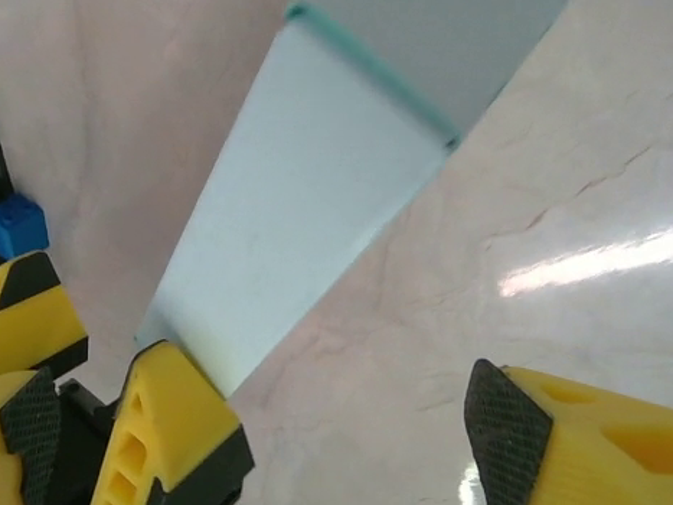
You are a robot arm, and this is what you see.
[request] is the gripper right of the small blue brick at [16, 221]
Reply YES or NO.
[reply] YES
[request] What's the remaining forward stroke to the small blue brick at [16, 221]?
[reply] around 11.6in
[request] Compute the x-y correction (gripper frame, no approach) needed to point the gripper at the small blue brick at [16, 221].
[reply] left by 7.1in, down by 5.4in
